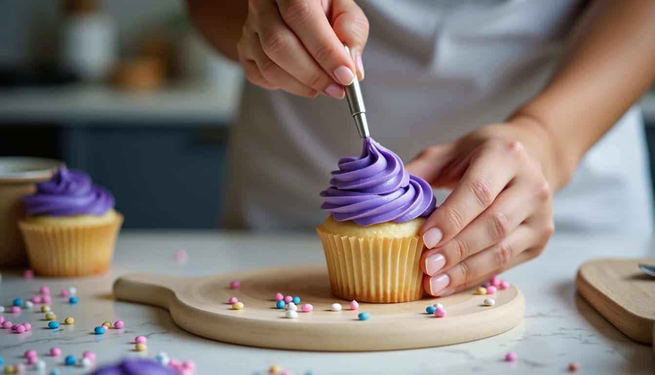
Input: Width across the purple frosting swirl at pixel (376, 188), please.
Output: Around 62 millimetres.
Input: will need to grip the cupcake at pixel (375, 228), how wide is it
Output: Around 62 millimetres.
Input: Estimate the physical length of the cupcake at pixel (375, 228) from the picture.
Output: Around 96 millimetres.
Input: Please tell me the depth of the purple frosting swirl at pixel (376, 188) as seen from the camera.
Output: Around 681 millimetres.
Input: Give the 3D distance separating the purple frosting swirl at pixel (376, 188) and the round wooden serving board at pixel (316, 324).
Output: Around 101 millimetres.
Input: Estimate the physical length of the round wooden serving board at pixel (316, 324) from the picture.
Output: Around 223 millimetres.
